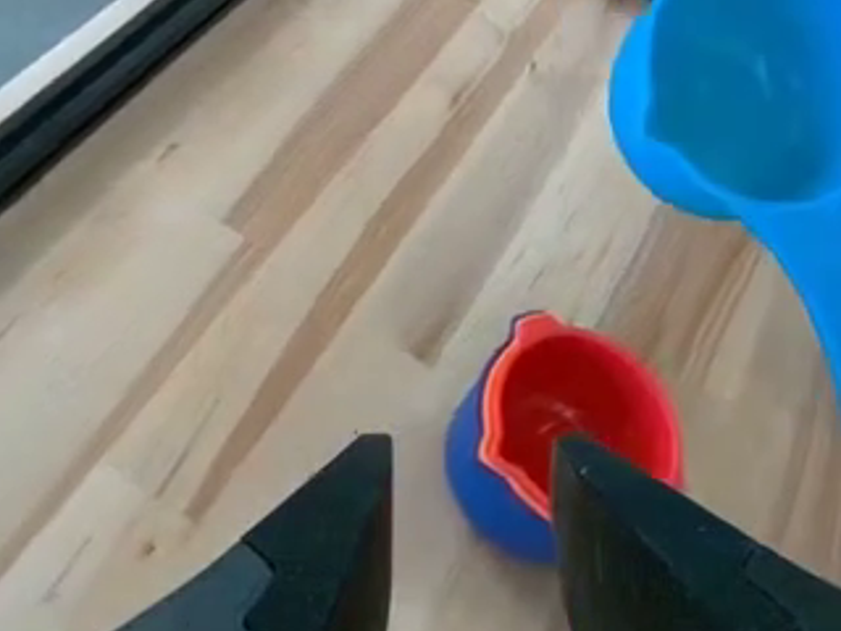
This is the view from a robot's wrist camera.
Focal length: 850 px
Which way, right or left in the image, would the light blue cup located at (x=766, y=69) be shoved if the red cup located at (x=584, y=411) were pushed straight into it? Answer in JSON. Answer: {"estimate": "right"}
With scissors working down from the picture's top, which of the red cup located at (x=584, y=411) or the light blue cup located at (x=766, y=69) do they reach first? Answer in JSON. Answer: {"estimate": "the light blue cup"}
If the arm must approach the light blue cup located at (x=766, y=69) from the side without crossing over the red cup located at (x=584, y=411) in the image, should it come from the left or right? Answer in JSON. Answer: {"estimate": "right"}
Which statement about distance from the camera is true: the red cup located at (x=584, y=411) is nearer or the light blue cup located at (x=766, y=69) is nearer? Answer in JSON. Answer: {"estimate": "the light blue cup is nearer"}
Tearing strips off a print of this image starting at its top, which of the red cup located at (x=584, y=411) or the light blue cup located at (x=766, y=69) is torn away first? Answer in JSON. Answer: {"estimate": "the light blue cup"}
